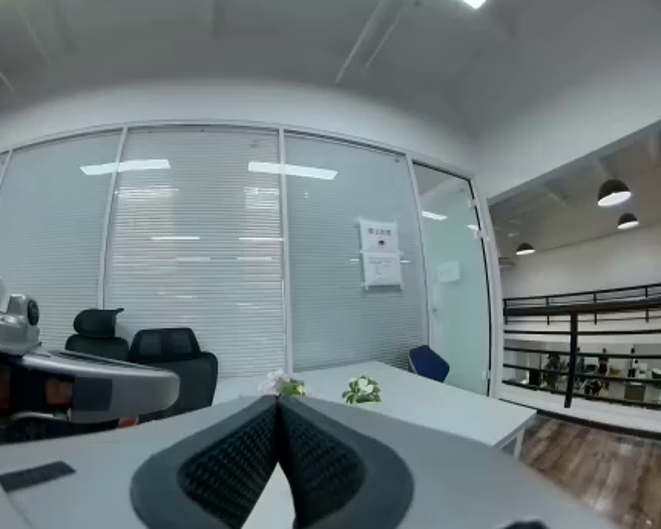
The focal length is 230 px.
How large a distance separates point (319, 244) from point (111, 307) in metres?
1.328

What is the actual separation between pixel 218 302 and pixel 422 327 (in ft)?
4.785

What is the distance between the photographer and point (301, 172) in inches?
60.99

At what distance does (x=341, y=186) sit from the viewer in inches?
65.33

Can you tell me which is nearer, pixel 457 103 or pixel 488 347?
pixel 488 347

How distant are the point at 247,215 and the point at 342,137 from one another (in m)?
1.004

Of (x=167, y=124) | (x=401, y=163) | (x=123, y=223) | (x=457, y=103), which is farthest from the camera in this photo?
(x=457, y=103)

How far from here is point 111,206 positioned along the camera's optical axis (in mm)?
997

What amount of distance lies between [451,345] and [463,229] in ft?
3.672

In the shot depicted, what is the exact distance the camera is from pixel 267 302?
128.7cm

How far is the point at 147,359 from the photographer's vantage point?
2.755 feet

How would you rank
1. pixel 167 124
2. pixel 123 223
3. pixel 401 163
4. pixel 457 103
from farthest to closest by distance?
pixel 457 103
pixel 401 163
pixel 167 124
pixel 123 223

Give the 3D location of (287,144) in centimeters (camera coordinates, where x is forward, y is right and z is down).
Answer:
(155.6, -27.8, -86.2)

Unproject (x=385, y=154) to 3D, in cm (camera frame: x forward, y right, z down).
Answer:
(192.2, 48.9, -93.1)

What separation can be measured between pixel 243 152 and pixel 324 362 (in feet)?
4.835

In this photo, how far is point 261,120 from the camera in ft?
4.980

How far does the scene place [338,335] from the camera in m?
1.437

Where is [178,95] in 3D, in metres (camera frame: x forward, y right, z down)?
(1.307, -1.063, -1.322)

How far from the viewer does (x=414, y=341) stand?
1.674 metres

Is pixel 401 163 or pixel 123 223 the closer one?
pixel 123 223

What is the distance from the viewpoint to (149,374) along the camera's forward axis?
0.313 feet

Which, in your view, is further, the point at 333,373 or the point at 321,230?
the point at 321,230

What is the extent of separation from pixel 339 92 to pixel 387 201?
110.5cm
